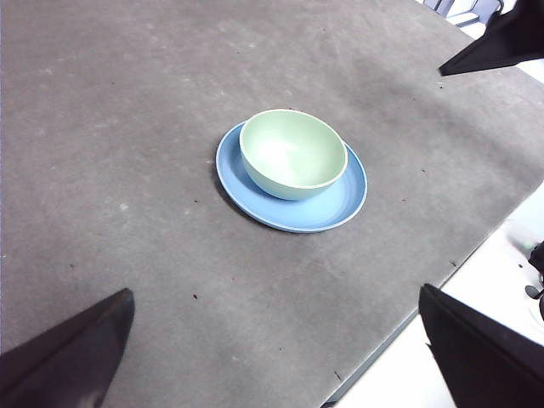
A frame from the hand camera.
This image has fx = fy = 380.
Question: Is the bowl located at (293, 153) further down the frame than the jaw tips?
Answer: no

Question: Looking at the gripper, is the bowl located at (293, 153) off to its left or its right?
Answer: right

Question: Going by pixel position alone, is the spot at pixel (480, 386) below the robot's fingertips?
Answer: yes

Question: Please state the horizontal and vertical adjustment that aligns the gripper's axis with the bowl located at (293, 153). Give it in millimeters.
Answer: right by 20mm, down by 49mm

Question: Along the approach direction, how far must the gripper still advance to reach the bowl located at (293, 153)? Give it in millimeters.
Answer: approximately 416mm

